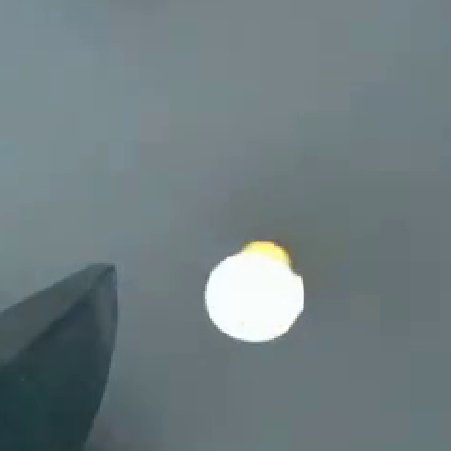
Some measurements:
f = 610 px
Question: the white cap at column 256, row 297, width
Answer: 3.0 centimetres wide.

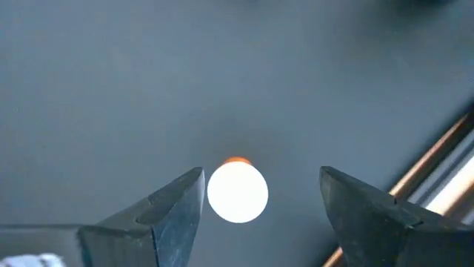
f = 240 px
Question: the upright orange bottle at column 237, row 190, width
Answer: 4.9 centimetres wide.

